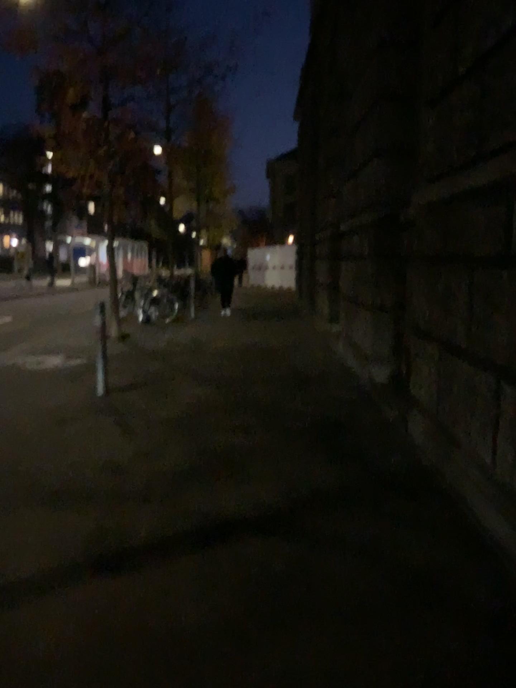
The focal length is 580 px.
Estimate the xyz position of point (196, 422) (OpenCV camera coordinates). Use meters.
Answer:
(-0.49, 0.69, 4.66)

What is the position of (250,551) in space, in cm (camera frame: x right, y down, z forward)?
(-3, 97, 262)

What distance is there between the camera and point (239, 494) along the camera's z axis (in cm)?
323

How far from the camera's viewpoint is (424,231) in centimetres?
389

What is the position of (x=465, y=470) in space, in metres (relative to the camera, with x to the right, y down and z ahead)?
(1.12, 0.72, 3.12)

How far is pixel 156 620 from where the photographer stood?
2109 mm

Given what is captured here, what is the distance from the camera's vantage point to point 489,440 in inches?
113

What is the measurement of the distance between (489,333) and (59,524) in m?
2.37

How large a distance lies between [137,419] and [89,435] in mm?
506

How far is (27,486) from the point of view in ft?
11.2

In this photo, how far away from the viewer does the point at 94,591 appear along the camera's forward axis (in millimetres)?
2299

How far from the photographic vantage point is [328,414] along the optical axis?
484 cm

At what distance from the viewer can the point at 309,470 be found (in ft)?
11.8

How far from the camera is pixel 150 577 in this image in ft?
7.87

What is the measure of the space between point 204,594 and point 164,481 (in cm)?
120
